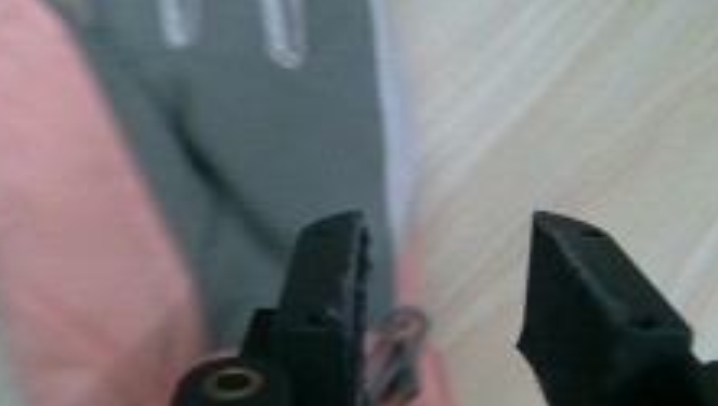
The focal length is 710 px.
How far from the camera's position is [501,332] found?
0.179 meters

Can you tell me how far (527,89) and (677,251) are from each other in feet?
0.203

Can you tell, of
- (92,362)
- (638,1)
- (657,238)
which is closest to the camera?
(92,362)

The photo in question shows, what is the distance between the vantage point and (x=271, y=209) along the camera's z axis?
0.586ft

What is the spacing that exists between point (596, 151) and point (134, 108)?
0.414 feet

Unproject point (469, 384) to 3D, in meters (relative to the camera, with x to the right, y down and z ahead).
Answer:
(0.028, 0.046, 0.175)

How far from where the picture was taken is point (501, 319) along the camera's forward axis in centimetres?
18.1

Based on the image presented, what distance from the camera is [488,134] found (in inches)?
7.87

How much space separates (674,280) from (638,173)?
3.2 centimetres

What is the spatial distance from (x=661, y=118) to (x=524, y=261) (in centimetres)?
6.1

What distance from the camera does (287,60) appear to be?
0.617 feet

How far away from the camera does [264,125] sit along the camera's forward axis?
18.4cm

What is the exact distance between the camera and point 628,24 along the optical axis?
0.214 meters

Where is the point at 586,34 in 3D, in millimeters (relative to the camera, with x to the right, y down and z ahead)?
(69, -51, 212)

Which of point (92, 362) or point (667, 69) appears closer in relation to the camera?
point (92, 362)

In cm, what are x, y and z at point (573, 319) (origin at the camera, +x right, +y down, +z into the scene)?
(2.6, 1.4, 8.5)

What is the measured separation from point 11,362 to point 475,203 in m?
0.127

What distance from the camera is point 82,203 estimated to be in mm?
178

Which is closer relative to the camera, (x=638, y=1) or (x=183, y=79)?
(x=183, y=79)

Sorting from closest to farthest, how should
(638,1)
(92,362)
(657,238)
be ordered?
1. (92,362)
2. (657,238)
3. (638,1)

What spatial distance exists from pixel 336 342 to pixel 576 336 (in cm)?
3.0

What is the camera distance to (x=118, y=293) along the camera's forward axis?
0.567 feet
